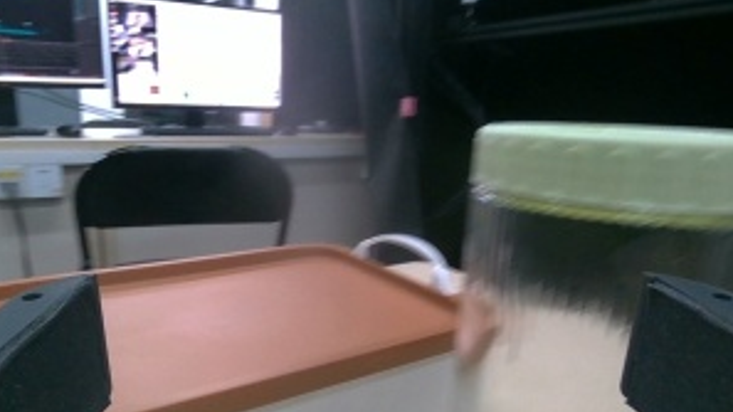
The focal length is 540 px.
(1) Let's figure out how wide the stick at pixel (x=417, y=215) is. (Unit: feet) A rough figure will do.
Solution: Stick not found
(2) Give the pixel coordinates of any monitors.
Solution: (x=196, y=53)
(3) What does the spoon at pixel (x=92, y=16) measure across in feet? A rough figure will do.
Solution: Not in frame
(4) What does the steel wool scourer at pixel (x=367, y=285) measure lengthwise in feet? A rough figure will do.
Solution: Not in frame
